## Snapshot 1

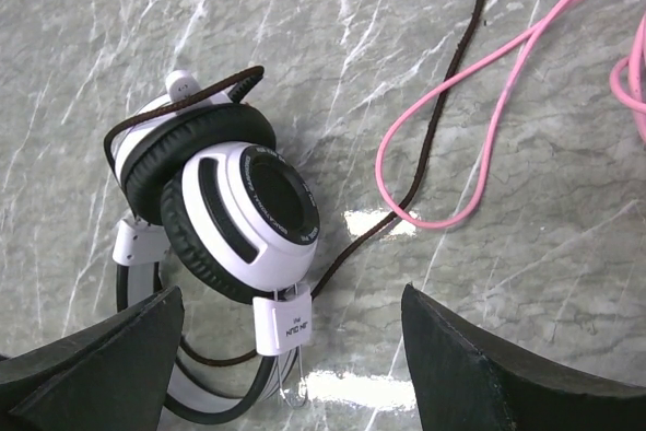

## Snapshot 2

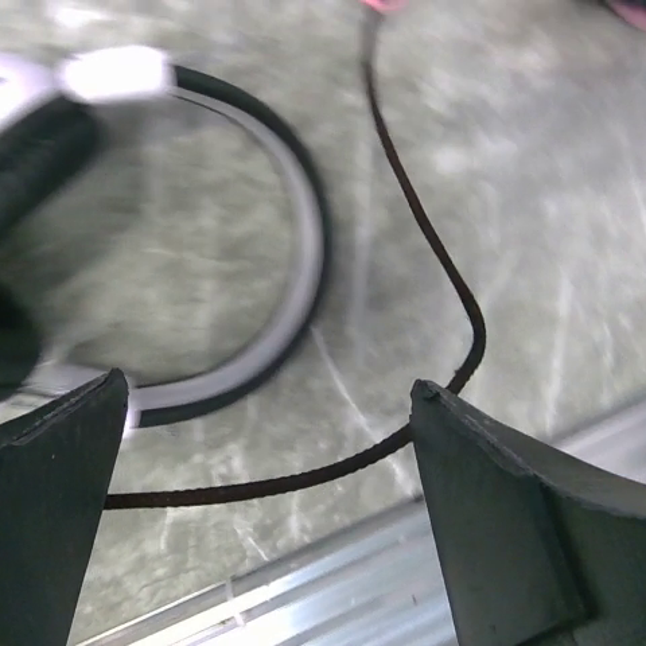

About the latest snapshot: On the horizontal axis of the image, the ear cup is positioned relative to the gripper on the left.
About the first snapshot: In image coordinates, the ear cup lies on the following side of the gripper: left.
